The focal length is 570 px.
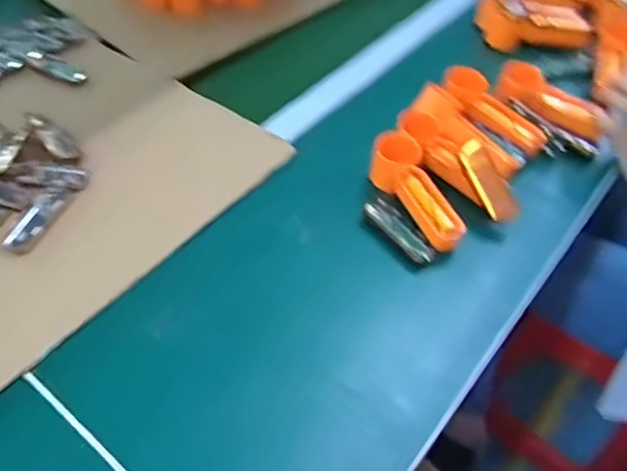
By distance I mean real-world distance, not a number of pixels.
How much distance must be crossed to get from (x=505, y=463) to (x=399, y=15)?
77.4 centimetres

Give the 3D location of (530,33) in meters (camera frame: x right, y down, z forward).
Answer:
(0.282, -0.263, 0.765)

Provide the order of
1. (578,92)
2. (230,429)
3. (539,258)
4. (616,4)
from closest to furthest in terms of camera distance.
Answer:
(230,429) < (539,258) < (578,92) < (616,4)

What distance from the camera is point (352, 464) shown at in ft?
1.51

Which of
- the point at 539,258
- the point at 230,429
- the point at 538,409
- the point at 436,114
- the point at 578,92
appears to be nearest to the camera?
the point at 230,429

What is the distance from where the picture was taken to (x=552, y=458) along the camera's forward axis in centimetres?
101.0

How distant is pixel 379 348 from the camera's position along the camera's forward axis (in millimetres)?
493

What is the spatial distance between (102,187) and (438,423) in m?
0.39

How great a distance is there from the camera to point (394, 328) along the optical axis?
49.9 centimetres

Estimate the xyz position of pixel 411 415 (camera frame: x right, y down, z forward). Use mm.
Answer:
(79, 147, 474)

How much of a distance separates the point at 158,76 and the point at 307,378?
0.43m

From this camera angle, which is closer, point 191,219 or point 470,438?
point 191,219

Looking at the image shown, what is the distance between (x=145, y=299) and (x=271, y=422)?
0.15 metres

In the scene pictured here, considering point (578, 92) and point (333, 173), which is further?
point (578, 92)

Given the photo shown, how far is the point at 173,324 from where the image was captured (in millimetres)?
471

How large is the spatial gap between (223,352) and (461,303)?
21.2cm

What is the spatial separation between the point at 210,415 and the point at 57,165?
30.7cm

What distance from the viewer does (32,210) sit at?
0.54 m

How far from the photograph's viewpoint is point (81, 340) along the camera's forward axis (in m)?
0.46

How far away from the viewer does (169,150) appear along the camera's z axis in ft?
1.97

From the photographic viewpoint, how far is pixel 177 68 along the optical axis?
0.71 meters

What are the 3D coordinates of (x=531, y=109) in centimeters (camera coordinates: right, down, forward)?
(23.8, -13.8, 64.4)

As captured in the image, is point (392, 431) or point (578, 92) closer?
point (392, 431)
